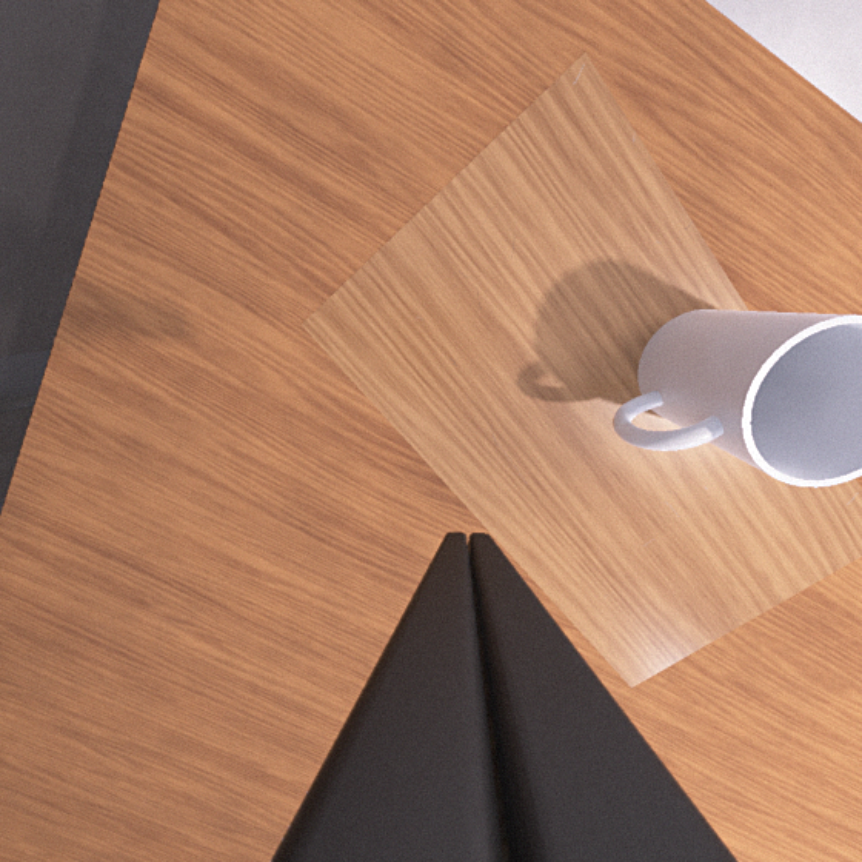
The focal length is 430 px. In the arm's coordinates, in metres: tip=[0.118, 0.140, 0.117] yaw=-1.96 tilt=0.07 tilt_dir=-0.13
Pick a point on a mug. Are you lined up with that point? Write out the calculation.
Mug: pixel (787, 404)
Going straight down, the gripper lands at: (452, 395)
Gap right in the picture ~ 0.191 m
Gap up in the picture ~ 0.011 m, ignoring height (the point only appears below the landing spot because of the viewpoint)
Picture right, in the arm's axes = (cos(yaw), sin(yaw)) = (cos(-1.96), sin(-1.96)) = (-0.379, -0.925)
Picture up, in the arm's axes = (-sin(yaw), cos(yaw)) = (0.925, -0.379)
Move = gap right * picture right + gap up * picture up = 0.191 * (-0.379, -0.925) + 0.011 * (0.925, -0.379) = (-0.062, -0.181) m
Target = tip + move = (0.118, 0.140) + (-0.062, -0.181) = (0.056, -0.041) m
Length of the move = sqrt((-0.062)**2 + (-0.181)**2) = 0.191 m
Lined up (within 0.02 m)? 0.191 >= 0.02, so no
